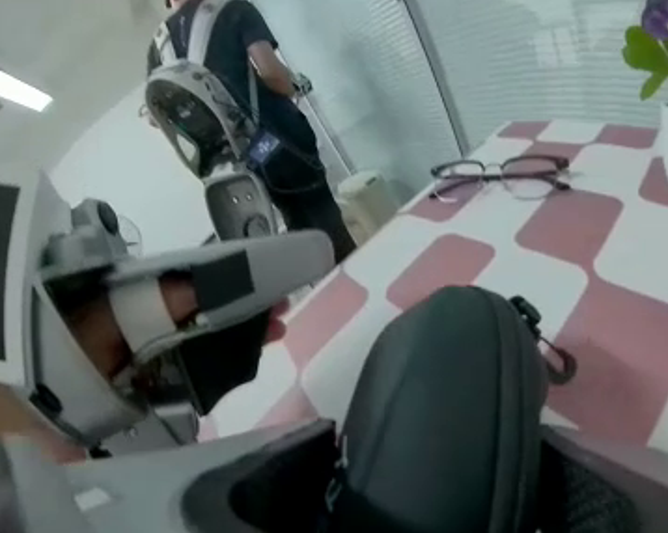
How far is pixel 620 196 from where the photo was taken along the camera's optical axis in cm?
13.5

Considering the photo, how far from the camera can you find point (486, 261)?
0.581 feet

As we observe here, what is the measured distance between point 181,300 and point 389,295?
0.465 ft

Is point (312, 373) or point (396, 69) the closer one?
point (312, 373)

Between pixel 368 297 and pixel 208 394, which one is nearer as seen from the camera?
pixel 208 394

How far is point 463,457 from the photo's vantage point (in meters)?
0.06

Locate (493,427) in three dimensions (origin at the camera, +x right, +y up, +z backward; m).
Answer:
(0.043, -0.047, -0.064)

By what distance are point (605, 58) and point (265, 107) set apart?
41.09 inches

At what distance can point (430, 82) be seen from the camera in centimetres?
88.0

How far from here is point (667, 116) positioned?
8.7cm

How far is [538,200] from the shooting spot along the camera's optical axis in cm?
18.6

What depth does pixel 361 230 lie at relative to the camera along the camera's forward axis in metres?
1.81

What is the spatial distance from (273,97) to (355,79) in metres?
0.46

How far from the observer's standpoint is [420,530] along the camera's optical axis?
56 mm

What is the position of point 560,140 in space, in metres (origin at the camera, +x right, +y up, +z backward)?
(0.232, 0.146, -0.226)

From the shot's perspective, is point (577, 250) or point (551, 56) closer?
point (577, 250)

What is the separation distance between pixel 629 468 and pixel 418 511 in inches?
2.39
